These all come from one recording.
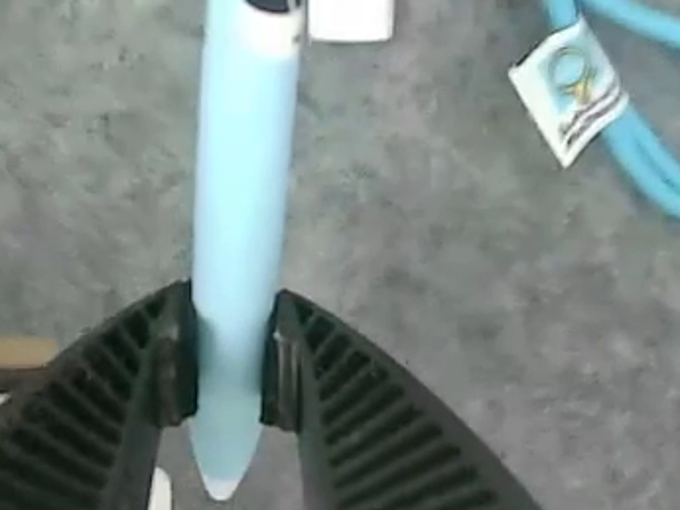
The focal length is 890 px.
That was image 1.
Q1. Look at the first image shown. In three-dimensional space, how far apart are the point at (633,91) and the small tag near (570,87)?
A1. Estimated: 1.9 cm.

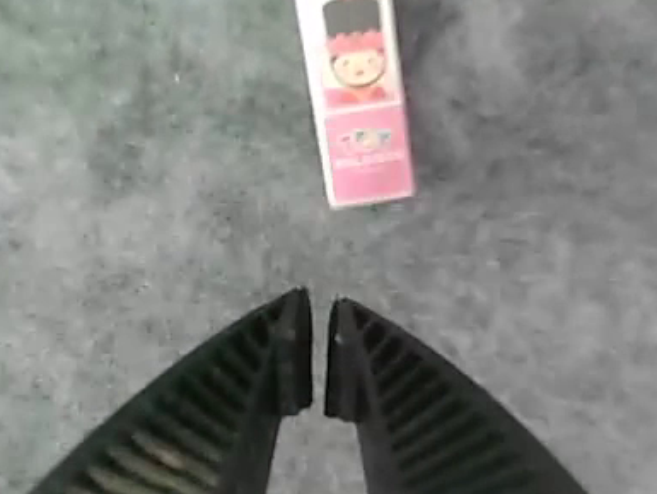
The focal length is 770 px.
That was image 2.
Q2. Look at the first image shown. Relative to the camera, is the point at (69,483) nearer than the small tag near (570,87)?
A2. yep

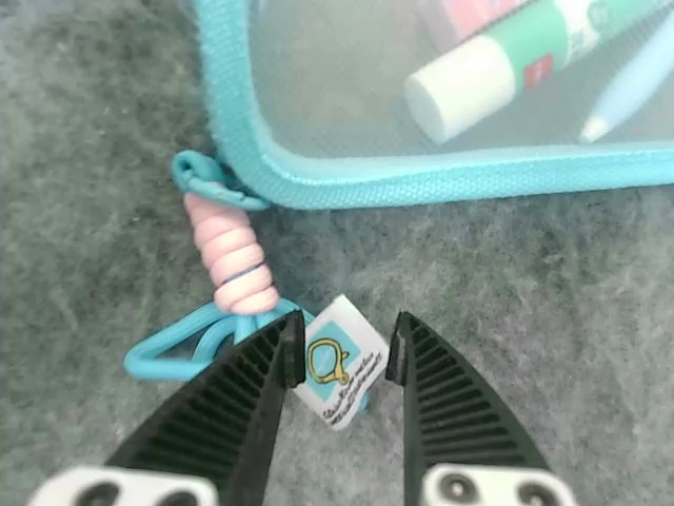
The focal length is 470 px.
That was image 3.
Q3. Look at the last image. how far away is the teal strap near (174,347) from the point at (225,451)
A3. I get 6.8 cm.

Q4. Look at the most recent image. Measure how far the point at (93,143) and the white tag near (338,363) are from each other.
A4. Close to 9.3 cm.

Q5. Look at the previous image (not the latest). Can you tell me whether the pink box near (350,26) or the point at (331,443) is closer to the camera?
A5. The pink box near (350,26) is nearer the lens.

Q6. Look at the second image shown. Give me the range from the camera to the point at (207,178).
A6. Close to 15.4 cm.

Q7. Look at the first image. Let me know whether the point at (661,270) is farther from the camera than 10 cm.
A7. yep

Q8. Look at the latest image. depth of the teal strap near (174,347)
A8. Close to 14.5 cm.

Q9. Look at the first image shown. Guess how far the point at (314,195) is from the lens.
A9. Roughly 22.4 cm.

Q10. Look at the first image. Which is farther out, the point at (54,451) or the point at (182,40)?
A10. The more distant is the point at (182,40).

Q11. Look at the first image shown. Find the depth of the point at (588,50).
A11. Somewhere near 22.5 cm.

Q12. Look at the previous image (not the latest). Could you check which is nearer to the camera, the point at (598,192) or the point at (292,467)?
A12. The point at (598,192) is closest.

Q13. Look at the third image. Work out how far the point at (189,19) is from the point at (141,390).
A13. Looks like 10.9 cm.

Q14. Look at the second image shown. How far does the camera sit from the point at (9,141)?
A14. It's 15.3 cm away.

